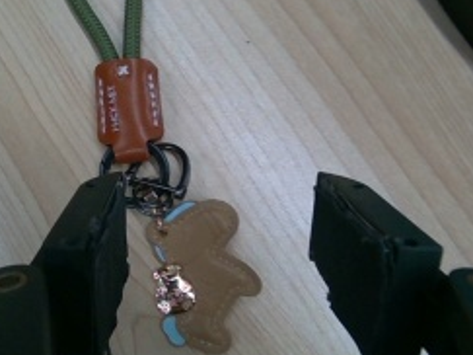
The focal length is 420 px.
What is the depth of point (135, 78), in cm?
16.3
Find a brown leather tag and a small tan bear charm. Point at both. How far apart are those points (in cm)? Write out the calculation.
Brown leather tag: at (129, 106), depth ~ 16.2 cm
Small tan bear charm: at (191, 235), depth ~ 16.4 cm
Offset in the image plane ~ 5.5 cm
Depth offset = 16.4 - 16.2 = 0.2 cm
Distance = sqrt(offset in the image plane**2 + depth offset**2) = sqrt(5.5**2 + 0.2**2) = 5.5 cm
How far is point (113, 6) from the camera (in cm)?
18.1
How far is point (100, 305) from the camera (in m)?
0.075
